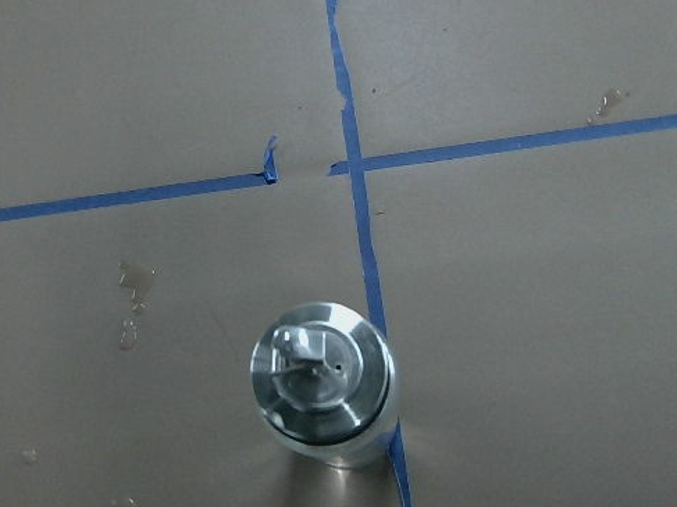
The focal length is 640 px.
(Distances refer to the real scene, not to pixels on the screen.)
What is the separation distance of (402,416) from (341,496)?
0.193ft

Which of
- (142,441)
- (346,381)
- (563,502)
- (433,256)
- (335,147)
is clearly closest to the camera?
(346,381)

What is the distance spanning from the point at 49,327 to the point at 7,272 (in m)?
0.051

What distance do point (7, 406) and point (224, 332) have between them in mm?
142

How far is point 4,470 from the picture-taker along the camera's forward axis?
392 millimetres

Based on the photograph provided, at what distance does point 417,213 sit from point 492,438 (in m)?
0.151

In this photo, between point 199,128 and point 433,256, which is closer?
point 433,256

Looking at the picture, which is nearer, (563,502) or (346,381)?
(346,381)

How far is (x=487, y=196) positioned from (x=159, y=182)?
0.227 metres

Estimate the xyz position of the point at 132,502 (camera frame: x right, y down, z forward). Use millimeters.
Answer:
(-122, 148, 382)

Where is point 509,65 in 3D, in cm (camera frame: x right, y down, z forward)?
(12.4, -13.6, 46.5)

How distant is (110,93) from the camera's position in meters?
0.476

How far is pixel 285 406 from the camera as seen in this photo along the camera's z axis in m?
0.239

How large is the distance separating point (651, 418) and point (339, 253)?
214 millimetres

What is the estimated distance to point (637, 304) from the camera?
405 millimetres

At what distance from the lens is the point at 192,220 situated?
0.440 m

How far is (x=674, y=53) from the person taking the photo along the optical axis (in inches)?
18.17

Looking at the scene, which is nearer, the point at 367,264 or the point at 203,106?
the point at 367,264

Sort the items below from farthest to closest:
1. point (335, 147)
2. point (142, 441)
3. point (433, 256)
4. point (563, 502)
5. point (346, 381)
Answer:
point (335, 147) > point (433, 256) > point (142, 441) > point (563, 502) > point (346, 381)

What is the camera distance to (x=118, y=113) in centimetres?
47.1

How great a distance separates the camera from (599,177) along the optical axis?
0.434 meters

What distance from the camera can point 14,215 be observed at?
448 millimetres

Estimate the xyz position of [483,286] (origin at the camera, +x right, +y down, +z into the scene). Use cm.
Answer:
(9.3, 2.1, 41.4)
